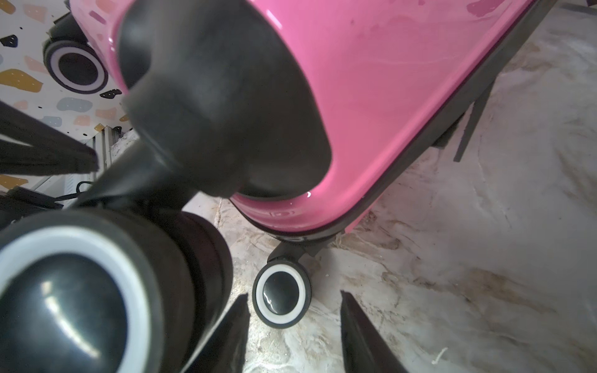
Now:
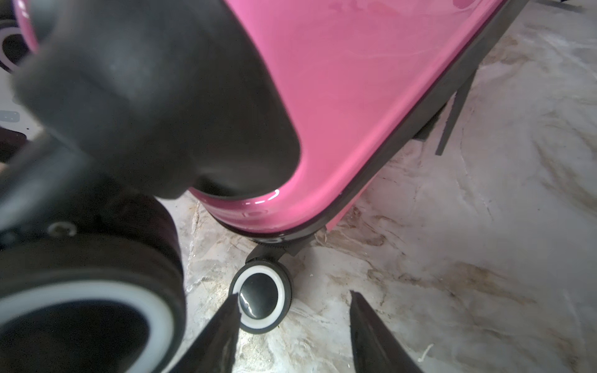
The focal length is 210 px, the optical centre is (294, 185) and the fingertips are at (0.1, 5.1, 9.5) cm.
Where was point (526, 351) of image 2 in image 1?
[544, 359]
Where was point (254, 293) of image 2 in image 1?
[276, 290]
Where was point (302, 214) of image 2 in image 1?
[325, 215]
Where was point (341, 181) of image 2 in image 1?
[362, 187]
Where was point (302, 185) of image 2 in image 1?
[327, 189]
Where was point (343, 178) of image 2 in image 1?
[364, 184]
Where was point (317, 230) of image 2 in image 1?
[338, 231]
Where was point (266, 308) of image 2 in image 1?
[288, 304]
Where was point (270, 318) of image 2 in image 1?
[292, 314]
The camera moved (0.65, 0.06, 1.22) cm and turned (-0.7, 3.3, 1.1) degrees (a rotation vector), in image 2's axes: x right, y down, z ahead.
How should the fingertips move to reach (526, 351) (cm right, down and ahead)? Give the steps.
Match in image 1: (544, 359)
Lens distortion: small
Corrected for the turn = (544, 359) rotated by (0.7, -3.3, -1.1) degrees = (517, 340)
Disparity in y = 340 - 351 = -11 px
Pixels from centre = 340 - 185 = 155 px
Depth = (focal length · move down - pixels from centre · move ahead) / disparity = (210 · 0.06 - 155 · 1.22) / (-11) = (12.6 - 189.1) / (-11) = -176.5 / (-11) = 16.0 cm
Right of the camera ≈ 17.8 cm
Down from the camera ≈ 11.9 cm
From the fingertips = (right, down, depth) - fingertips = (17.8, 11.9, 16.0) - (0.1, 5.1, 9.5) = (17.7, 6.8, 6.5) cm
Between the fingers? no
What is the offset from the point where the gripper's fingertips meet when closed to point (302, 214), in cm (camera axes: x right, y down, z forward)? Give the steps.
Match in image 1: (325, 215)
Lens distortion: small
Corrected for the turn = (325, 215) rotated by (0.7, -3.3, -1.1) degrees = (313, 212)
Disparity in x = 313 - 302 = 11 px
Pixels from centre = 313 - 294 = 19 px
Depth = (focal length · move right - pixels from centre · move ahead) / disparity = (210 · 0.65 - 19 · 1.22) / 11 = (136.5 - 23.18) / 11 = 113.32 / 11 = 10.3 cm
Right of the camera = (x - centre x) · depth / focal length = (302 - 294) · 10.3 / 210 = 0.4 cm
Down from the camera = (y - centre y) · depth / focal length = (214 - 185) · 10.3 / 210 = 1.4 cm
From the fingertips = (right, down, depth) - fingertips = (0.4, 1.4, 10.3) - (0.1, 5.1, 9.5) = (0.3, -3.7, 0.8) cm
Between the fingers? no
